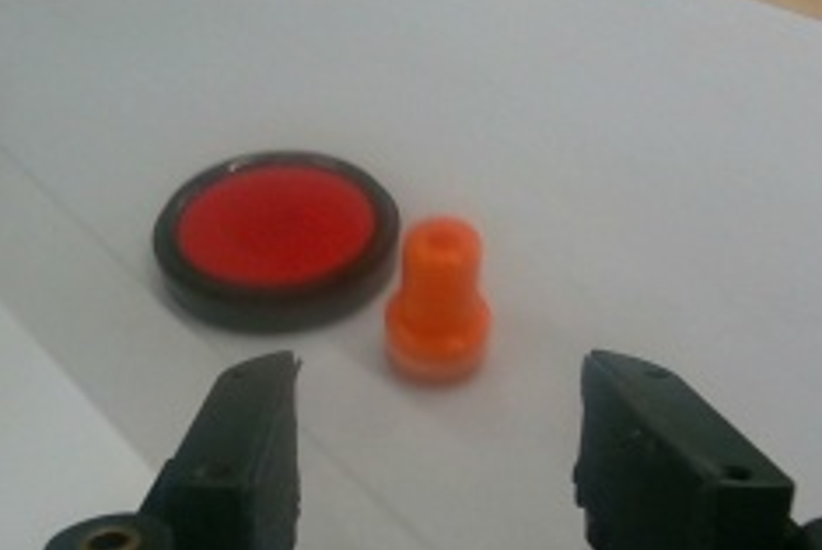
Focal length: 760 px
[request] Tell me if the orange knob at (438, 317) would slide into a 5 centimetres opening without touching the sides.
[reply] Yes
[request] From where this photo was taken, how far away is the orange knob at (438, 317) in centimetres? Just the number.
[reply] 18.2
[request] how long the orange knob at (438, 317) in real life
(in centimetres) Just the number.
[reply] 3.9
